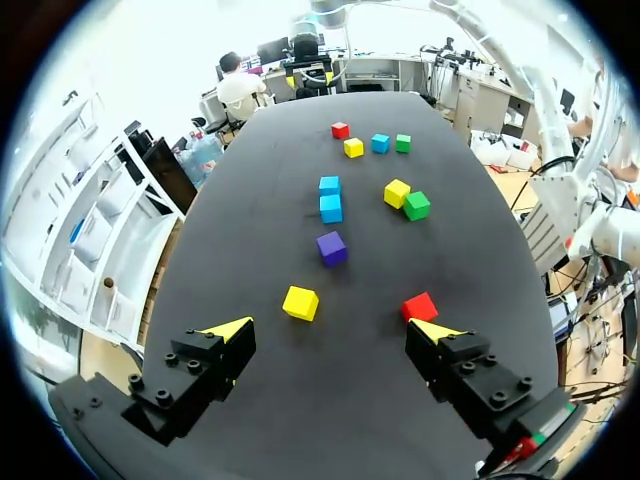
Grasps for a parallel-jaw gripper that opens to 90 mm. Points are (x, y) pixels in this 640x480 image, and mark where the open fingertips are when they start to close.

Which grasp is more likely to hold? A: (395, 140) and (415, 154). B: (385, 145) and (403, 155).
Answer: A

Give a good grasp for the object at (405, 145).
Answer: [[391, 145], [413, 149]]

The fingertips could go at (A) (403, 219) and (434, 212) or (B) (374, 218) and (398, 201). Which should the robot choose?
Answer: A

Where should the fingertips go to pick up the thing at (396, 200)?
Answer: [[382, 194], [431, 214]]

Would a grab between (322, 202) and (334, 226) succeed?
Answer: Yes

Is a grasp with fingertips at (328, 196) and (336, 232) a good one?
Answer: Yes

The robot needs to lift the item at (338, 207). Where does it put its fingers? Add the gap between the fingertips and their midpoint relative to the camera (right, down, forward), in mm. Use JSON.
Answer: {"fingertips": [[316, 214], [347, 210]], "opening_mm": 49, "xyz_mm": [3, -50, 327]}

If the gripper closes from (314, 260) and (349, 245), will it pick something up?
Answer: Yes

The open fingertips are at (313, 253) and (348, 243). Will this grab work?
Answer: Yes

